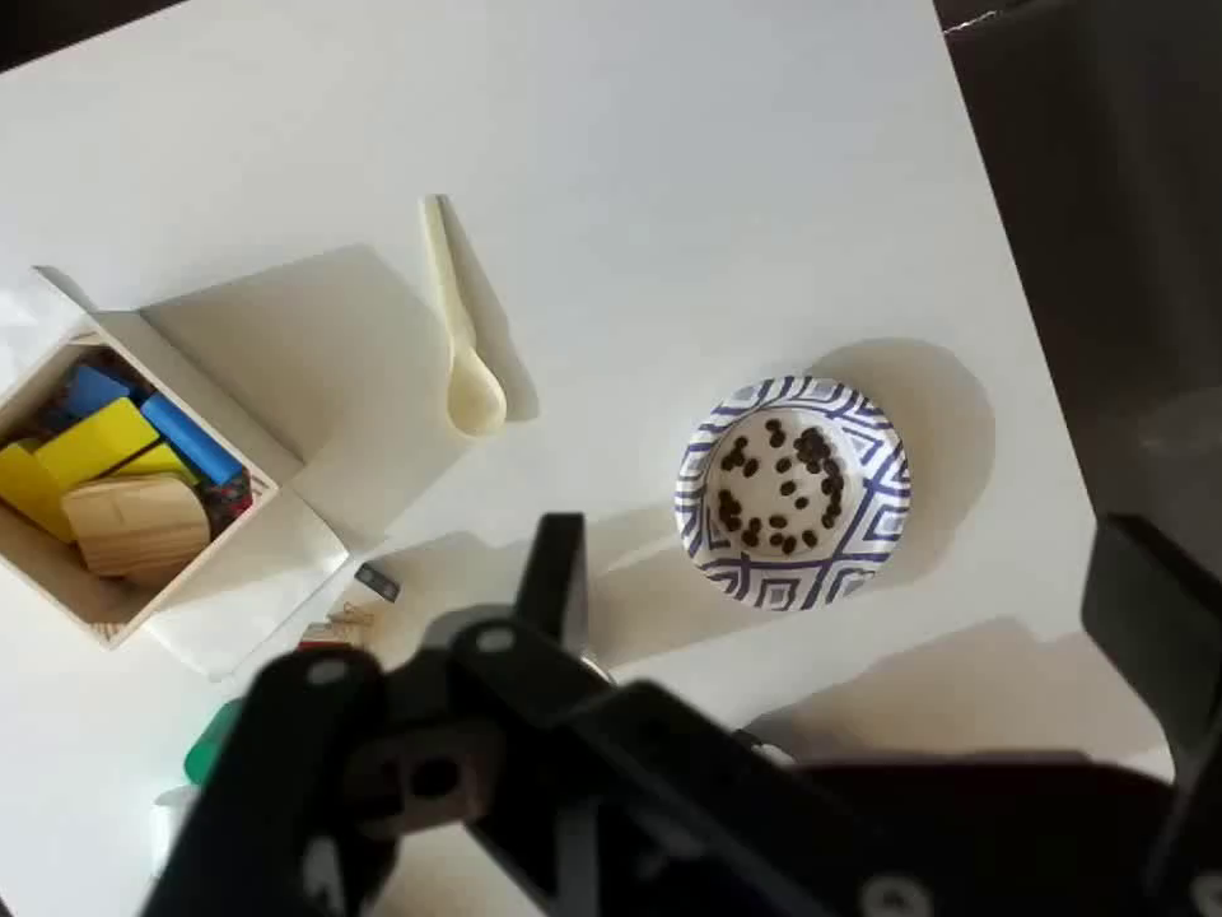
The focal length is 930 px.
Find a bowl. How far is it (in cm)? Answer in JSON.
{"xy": [881, 503], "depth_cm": 60.0}
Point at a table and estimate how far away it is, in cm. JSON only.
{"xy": [662, 190], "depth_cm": 57.2}
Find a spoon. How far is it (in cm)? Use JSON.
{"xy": [457, 312], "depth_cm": 56.4}
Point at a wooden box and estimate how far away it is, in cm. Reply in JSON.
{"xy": [215, 414], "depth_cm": 52.3}
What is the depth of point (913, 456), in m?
0.626
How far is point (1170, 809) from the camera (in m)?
0.081
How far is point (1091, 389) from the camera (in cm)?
126.4
